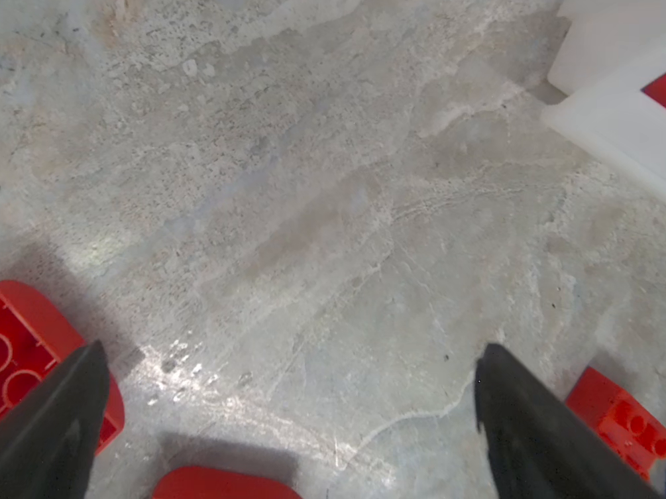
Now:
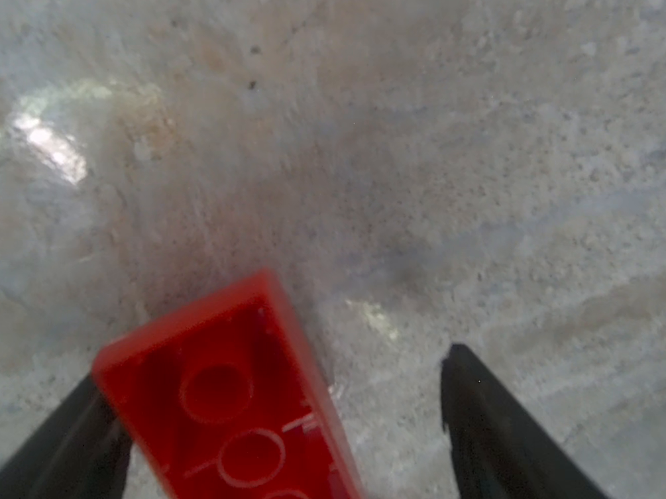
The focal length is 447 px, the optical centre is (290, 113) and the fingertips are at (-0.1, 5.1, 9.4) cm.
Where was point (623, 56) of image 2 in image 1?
[206, 104]
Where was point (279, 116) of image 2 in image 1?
[19, 199]
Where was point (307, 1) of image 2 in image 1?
[14, 137]
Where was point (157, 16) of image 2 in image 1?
out of view
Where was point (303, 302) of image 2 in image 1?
[70, 303]
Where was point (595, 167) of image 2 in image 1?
[220, 167]
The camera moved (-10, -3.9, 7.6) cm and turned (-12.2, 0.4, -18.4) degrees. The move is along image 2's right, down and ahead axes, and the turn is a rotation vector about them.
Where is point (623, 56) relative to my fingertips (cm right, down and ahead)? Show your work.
Match in image 1: (206, 104)
Lens distortion: small
With the camera's turn undone = (206, 104) rotated by (12.2, -0.4, 18.4) degrees = (223, -19)
Disparity in x = 223 - 623 = -400 px
Pixels from centre = 223 - 290 = -67 px
Depth = (focal length * move right - pixels from centre * move ahead) / disparity = (447 * (-10) - (-67) * 7.6) / (-400) = (-4470 - (-509.2)) / (-400) = -3960.8 / (-400) = 9.9 cm
Right of the camera = (x - centre x) * depth / focal length = (623 - 290) * 9.9 / 447 = 7.4 cm
Down from the camera = (y - centre y) * depth / focal length = (56 - 113) * 9.9 / 447 = -1.3 cm
Offset = (right, down, depth) - fingertips = (7.4, -1.3, 9.9) - (-0.1, 5.1, 9.4) = (7.5, -6.4, 0.5) cm
Between the fingers? no
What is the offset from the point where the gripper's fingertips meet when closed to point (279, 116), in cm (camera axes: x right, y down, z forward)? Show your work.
Match in image 1: (19, 199)
Lens distortion: small
With the camera's turn undone = (19, 199) rotated by (12.2, -0.4, 18.4) degrees = (16, 14)
Disparity in x = 16 - 279 = -263 px
Pixels from centre = 16 - 290 = -274 px
Depth = (focal length * move right - pixels from centre * move ahead) / disparity = (447 * (-10) - (-274) * 7.6) / (-263) = (-4470 - (-2082.4)) / (-263) = -2387.6 / (-263) = 9.1 cm
Right of the camera = (x - centre x) * depth / focal length = (279 - 290) * 9.1 / 447 = -0.2 cm
Down from the camera = (y - centre y) * depth / focal length = (116 - 113) * 9.1 / 447 = 0.1 cm
Offset = (right, down, depth) - fingertips = (-0.2, 0.1, 9.1) - (-0.1, 5.1, 9.4) = (-0.1, -5.0, -0.3) cm
Between the fingers? no
